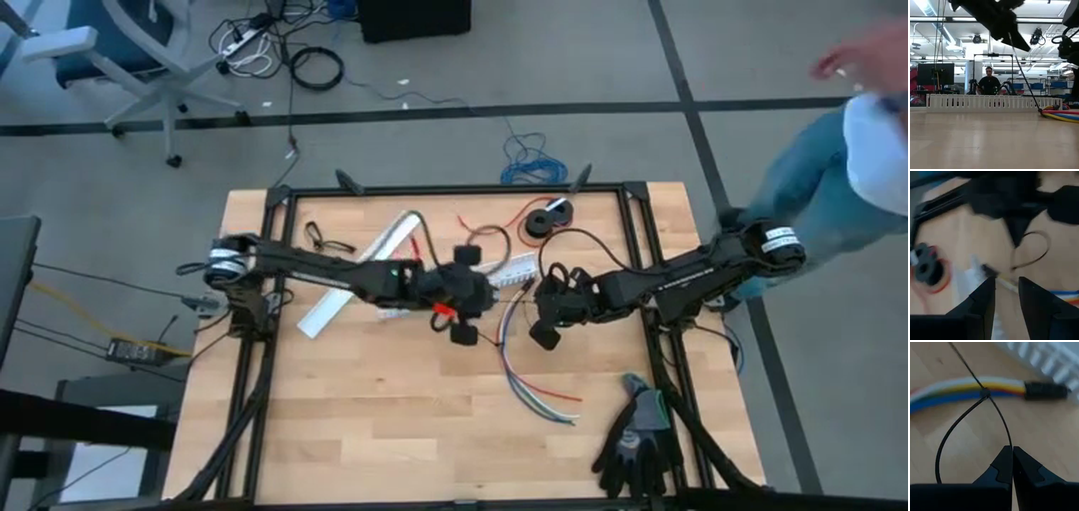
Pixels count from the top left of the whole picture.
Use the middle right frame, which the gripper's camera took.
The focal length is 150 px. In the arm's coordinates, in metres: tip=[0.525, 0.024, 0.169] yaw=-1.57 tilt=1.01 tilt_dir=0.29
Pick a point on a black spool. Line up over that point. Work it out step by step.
Black spool: at (928, 262)
Where the gripper would land: (1045, 323)
Gap right in the picture ≈ -0.235 m
Gap up in the picture ≈ 0.143 m
Picture right, in the arm's axes = (cos(yaw), sin(yaw)) = (cos(-1.57), sin(-1.57)) = (0.001, -1.000)
Picture up, in the arm's axes = (-sin(yaw), cos(yaw)) = (1.000, 0.001)
Move = gap right * picture right + gap up * picture up = -0.235 * (0.001, -1.000) + 0.143 * (1.000, 0.001) = (0.143, 0.235) m
New position = tip + move = (0.525, 0.024) + (0.143, 0.235) = (0.668, 0.259) m
Length of the move = sqrt(0.143^2 + 0.235^2) = 0.275 m
Lined up to begin with (within 0.02 m)? 0.275 >= 0.02, so no
